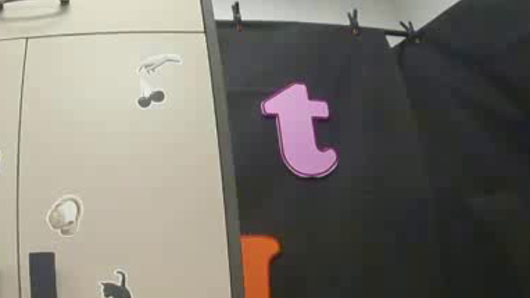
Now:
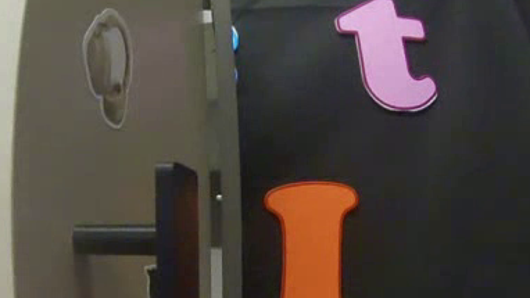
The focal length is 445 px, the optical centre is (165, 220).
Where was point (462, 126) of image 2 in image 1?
[358, 186]
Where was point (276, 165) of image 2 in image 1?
hidden
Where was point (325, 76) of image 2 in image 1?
[254, 151]
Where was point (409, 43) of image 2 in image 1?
[317, 121]
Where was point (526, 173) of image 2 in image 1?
[411, 217]
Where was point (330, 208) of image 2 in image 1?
[261, 255]
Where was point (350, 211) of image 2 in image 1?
[275, 256]
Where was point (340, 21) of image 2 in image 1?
[265, 105]
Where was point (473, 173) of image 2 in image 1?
[368, 221]
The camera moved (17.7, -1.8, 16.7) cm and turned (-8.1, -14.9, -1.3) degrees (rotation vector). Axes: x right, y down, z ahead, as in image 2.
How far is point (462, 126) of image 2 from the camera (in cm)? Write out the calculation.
In image 1: (358, 186)
Lens distortion: too large to triangulate
Depth by eye ~ 70.5 cm
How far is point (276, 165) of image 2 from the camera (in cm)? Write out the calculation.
In image 1: hidden, so can't triangulate
Depth by eye ~ 79.9 cm
